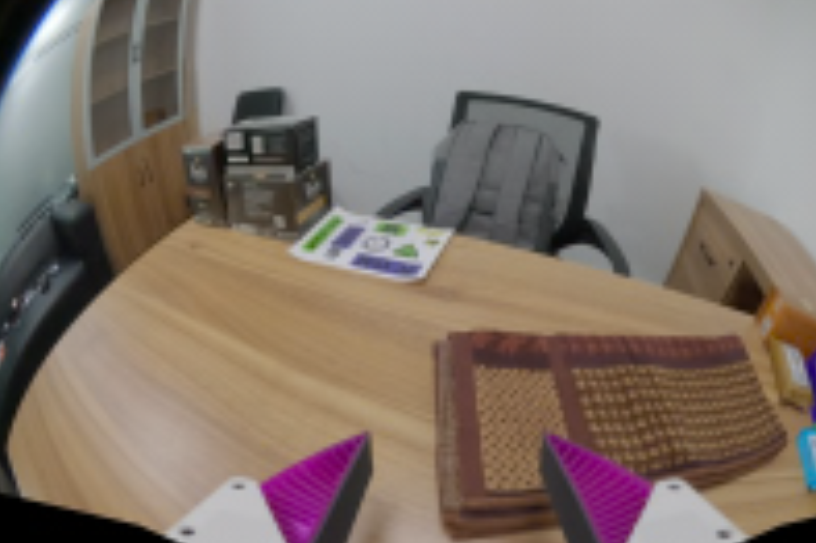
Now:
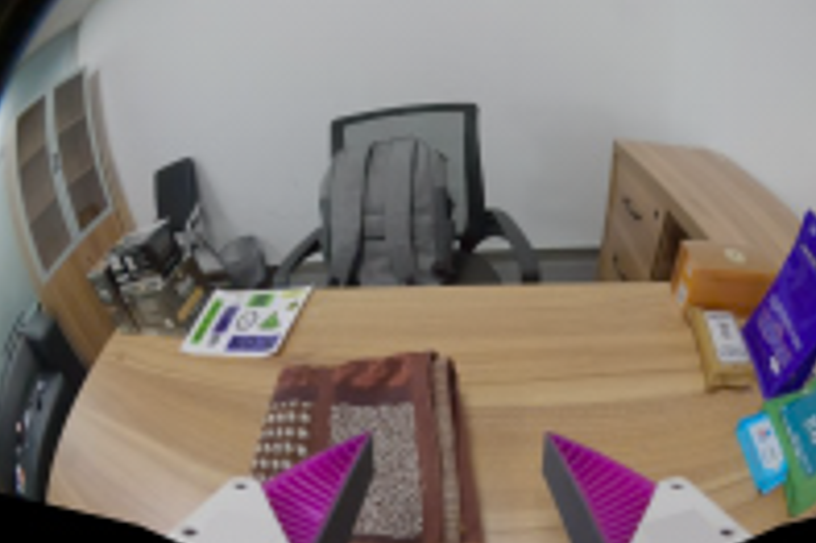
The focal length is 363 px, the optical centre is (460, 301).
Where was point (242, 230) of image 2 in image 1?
hidden
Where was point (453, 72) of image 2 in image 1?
[568, 83]
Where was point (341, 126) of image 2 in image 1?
[467, 100]
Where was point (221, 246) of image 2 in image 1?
hidden
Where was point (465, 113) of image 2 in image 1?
[586, 124]
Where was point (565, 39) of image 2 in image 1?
[674, 83]
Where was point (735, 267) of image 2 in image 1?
[807, 313]
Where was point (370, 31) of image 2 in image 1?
[499, 21]
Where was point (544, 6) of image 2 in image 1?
[663, 48]
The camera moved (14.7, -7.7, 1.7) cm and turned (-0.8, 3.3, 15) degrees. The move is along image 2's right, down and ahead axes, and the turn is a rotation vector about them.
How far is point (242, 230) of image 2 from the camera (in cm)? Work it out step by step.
In image 1: hidden, so can't triangulate
Depth ≈ 165.5 cm
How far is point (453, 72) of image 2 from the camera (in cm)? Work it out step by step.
In image 1: (568, 83)
Lens distortion: too large to triangulate
Depth ≈ 122.0 cm
